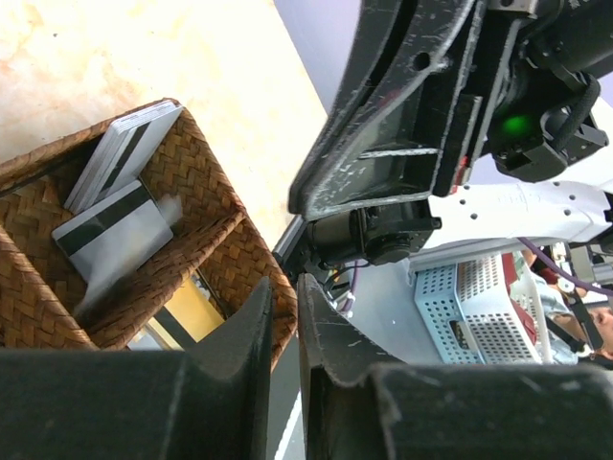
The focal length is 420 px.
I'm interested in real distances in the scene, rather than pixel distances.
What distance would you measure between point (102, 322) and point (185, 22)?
336 mm

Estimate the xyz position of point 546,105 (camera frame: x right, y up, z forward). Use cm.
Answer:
(15.6, 8.1, 27.6)

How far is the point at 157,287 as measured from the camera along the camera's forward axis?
24.3 cm

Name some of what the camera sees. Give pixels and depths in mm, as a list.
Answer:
- credit cards (114, 235): 288 mm

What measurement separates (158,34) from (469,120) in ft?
1.052

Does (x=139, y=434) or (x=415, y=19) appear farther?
(x=415, y=19)

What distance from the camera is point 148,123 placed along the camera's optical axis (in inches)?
9.47

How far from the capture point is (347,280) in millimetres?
600

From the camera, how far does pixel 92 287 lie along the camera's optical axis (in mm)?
264

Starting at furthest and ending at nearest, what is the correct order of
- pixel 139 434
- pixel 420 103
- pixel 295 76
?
pixel 295 76 → pixel 420 103 → pixel 139 434

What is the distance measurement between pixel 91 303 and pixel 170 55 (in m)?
0.257

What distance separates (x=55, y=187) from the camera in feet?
0.859

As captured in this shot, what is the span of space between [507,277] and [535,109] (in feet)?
2.151

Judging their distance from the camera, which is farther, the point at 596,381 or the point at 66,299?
the point at 66,299

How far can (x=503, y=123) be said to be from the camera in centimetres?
29.1

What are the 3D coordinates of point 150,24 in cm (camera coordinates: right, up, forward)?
(-14.7, 19.4, 38.2)

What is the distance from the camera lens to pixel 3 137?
24.3 centimetres

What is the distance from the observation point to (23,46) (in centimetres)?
26.8
